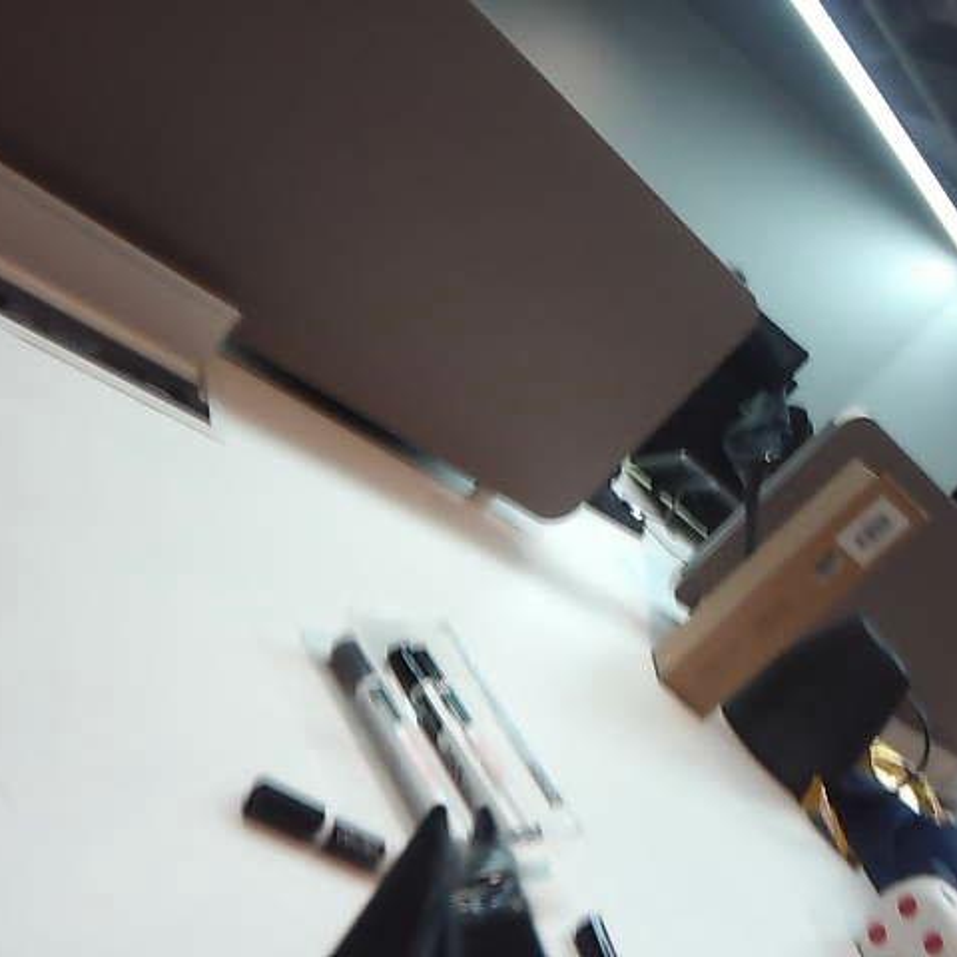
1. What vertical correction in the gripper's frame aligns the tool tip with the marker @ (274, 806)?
down 21.9 cm
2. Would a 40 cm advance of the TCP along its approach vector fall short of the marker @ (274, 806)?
no
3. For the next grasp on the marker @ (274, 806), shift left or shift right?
left
